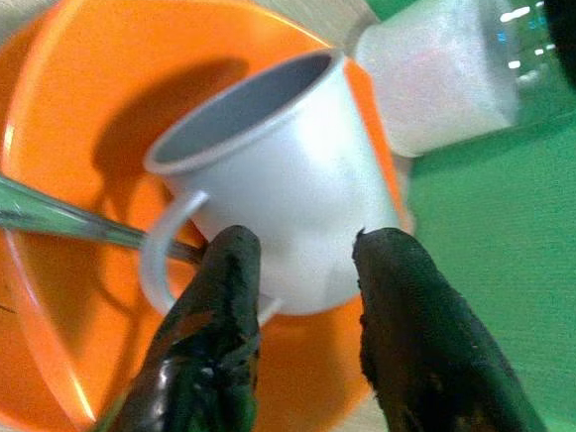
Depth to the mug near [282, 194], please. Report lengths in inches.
5.0 inches.

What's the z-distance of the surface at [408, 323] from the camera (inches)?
2.6 inches.

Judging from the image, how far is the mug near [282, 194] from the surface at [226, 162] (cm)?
2.1 centimeters.

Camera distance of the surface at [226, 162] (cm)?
11.9 centimeters.

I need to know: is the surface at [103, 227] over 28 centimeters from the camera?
No.

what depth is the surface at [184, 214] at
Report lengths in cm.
12.2 centimeters.

